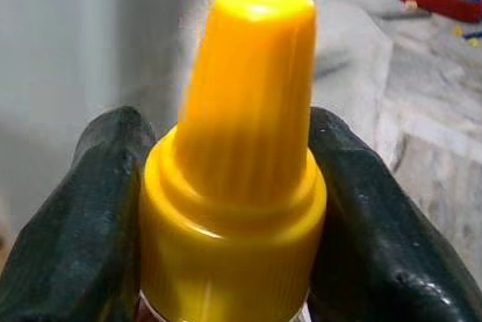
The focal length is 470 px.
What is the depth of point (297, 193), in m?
0.065
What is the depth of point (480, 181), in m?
1.080
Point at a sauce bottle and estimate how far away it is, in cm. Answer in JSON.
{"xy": [237, 127], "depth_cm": 6.0}
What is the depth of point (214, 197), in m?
0.063
